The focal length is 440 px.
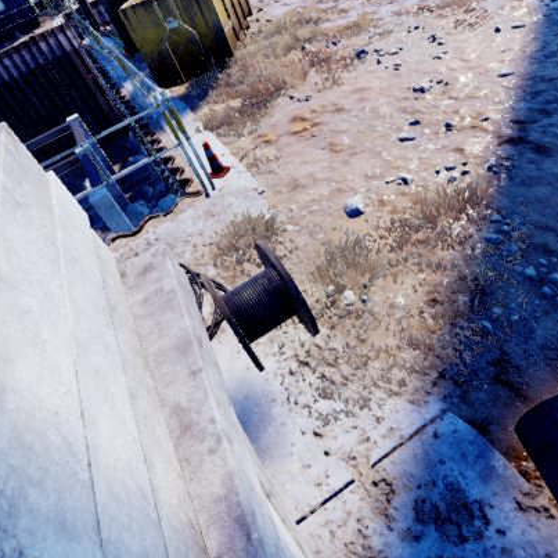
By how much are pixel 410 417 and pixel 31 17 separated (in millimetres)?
30629

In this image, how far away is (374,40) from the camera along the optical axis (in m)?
7.93

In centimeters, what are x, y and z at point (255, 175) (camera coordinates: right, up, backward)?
(-30, 140, -591)

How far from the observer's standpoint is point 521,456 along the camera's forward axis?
2.58 metres

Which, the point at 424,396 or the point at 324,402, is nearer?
the point at 424,396

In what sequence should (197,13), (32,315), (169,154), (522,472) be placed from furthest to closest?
1. (197,13)
2. (169,154)
3. (522,472)
4. (32,315)

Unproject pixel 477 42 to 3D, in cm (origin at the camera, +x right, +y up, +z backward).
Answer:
(307, 366, -651)

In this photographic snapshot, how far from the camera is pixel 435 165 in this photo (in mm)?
4721

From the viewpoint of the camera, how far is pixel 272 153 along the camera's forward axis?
618cm

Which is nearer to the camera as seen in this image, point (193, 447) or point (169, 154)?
point (193, 447)

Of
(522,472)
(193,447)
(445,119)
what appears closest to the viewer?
(193,447)

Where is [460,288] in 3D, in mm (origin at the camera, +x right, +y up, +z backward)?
(1429, -70, -3399)

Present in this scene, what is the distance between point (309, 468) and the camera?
9.71 ft

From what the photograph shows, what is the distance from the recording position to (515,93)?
517 cm

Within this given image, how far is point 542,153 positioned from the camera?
4.28 m

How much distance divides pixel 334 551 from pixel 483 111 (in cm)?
488

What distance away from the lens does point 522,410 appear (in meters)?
2.72

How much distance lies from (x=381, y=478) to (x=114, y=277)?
6.50ft

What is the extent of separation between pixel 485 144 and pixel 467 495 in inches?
143

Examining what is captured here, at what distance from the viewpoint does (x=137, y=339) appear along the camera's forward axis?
206 centimetres

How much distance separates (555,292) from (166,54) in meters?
8.87

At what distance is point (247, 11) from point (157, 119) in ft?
16.3

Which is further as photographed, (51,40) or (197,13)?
(51,40)
